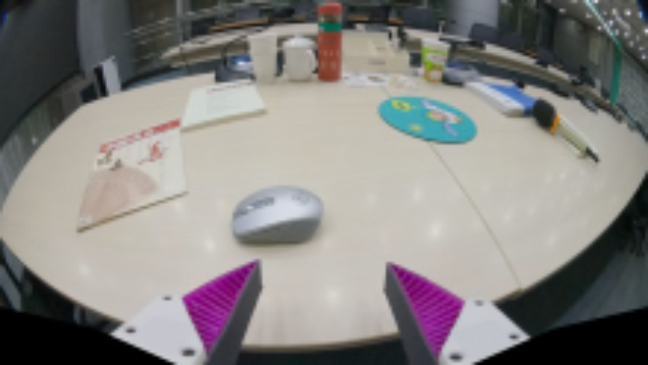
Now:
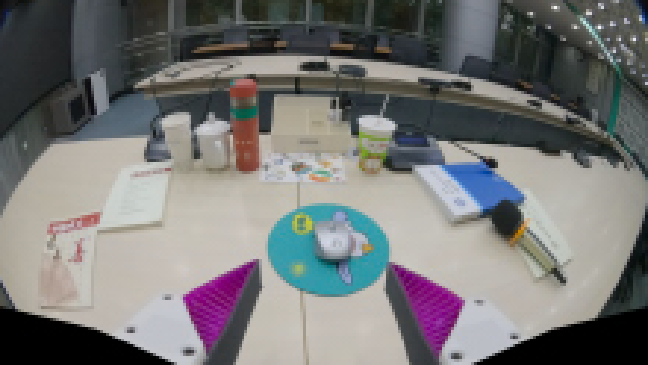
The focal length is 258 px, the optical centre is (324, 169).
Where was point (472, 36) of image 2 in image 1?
[477, 6]
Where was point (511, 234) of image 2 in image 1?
[550, 124]
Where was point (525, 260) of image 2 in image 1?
[565, 143]
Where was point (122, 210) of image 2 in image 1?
[210, 110]
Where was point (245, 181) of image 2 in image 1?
[333, 86]
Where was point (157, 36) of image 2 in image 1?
[165, 22]
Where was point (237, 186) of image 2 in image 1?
[328, 88]
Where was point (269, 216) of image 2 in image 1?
[370, 102]
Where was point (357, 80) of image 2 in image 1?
hidden
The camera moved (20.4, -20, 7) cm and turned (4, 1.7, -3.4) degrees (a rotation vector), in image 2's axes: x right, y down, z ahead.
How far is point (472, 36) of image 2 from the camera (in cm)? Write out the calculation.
Match in image 1: (477, 6)
Lens distortion: too large to triangulate
Depth by eye ≈ 315.8 cm
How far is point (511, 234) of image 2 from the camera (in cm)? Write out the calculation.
Match in image 1: (550, 124)
Lens distortion: too large to triangulate
Depth by eye ≈ 44.1 cm
